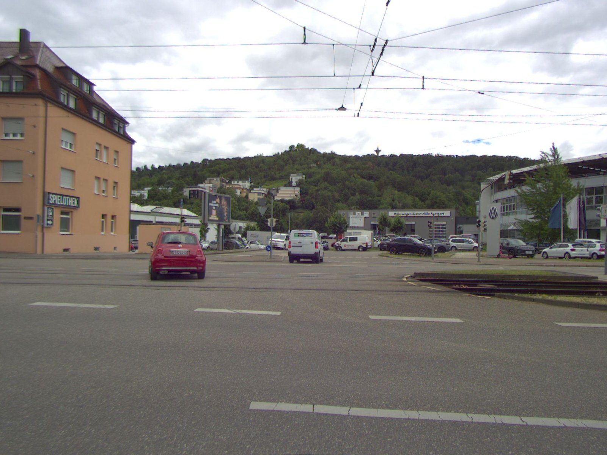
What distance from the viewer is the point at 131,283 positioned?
872 cm

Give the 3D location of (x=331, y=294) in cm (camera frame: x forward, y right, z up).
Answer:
(776, 58, -134)

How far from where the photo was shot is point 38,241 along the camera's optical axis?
29.1 metres

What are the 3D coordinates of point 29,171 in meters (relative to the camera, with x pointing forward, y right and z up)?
(28.44, -20.74, 4.06)

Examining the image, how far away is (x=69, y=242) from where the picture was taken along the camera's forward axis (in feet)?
107

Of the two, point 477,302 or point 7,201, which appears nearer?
point 477,302

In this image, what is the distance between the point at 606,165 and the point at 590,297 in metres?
59.9

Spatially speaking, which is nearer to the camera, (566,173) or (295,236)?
(295,236)

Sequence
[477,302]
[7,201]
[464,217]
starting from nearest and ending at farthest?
[477,302], [7,201], [464,217]

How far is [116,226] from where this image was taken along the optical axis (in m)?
40.2

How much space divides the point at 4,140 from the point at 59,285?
92.3 ft

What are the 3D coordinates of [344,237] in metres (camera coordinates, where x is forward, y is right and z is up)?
(49.32, 5.39, -1.32)

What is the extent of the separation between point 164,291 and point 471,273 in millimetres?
11916

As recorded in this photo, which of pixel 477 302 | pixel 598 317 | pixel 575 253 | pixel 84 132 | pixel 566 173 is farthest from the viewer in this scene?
pixel 566 173

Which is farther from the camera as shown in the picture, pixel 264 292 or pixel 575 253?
pixel 575 253

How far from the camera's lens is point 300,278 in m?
10.8

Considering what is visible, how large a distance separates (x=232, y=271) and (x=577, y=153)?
190 feet

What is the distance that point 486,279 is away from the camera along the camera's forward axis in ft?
39.8

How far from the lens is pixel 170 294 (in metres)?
7.22

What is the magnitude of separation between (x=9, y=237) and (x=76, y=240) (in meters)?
5.43

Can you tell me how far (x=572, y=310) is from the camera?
6.71 m

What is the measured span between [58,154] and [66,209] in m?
4.56

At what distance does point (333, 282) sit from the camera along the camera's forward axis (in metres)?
9.68
